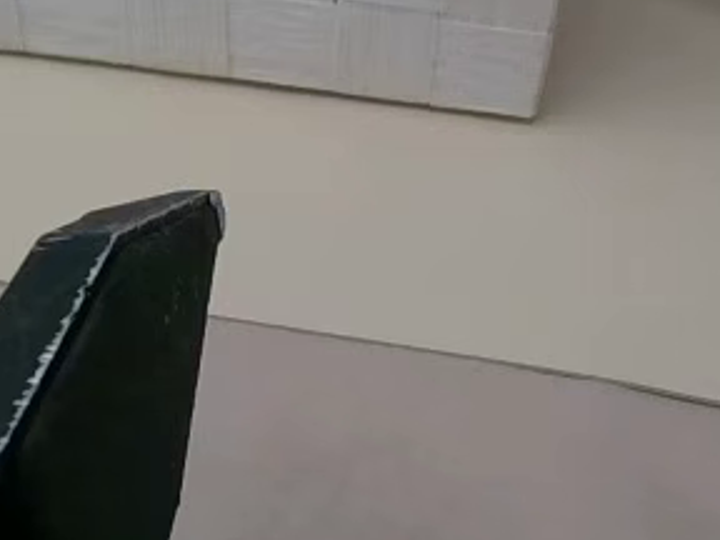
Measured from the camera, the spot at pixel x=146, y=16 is 25.6cm away.
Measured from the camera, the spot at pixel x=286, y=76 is 26.4cm away.
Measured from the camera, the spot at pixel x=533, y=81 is 25.6cm away.
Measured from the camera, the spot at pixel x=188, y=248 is 9.2cm away.
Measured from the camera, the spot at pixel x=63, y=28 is 26.1cm away.
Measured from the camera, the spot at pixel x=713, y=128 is 28.3cm away.
